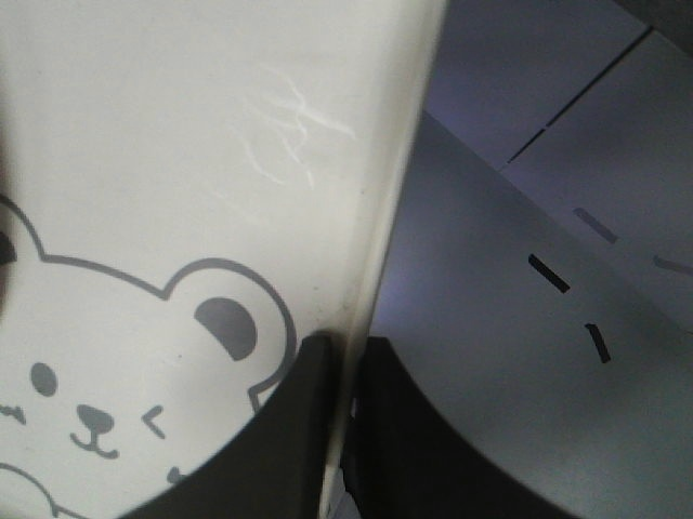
Query: Measure the surface at (635, 201) to the surface at (601, 456), straight line.
a. 120.4 cm
b. 213.2 cm
c. 377.8 cm
d. 67.9 cm
Result: d.
Query: Measure the surface at (496, 496) to the surface at (552, 380), straight line.
a. 188.1 cm
b. 112.2 cm
Result: b.
Query: Measure the surface at (59, 413) to the surface at (287, 480), straight line.
a. 77.8 cm
b. 11.6 cm
c. 41.3 cm
d. 21.9 cm
Result: b.
Query: Looking at this photo, is the surface at (287, 480) farther from the camera than the surface at (552, 380)?
a. Yes
b. No
Result: b.
Query: What's nearer the camera in this picture, the surface at (59, 413) or the surface at (432, 262)?
a. the surface at (59, 413)
b. the surface at (432, 262)
Result: a.
Query: The surface at (635, 201) or the surface at (496, 496): which one is farther away from the camera?
a. the surface at (635, 201)
b. the surface at (496, 496)
Result: a.
